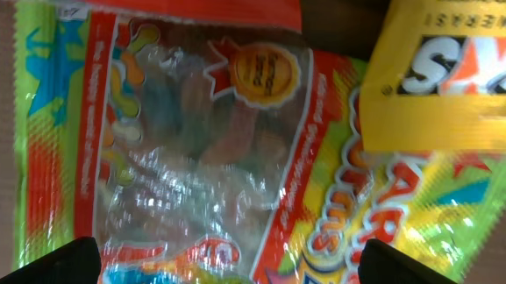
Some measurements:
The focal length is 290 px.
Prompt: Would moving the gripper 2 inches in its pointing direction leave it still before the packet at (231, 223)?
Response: no

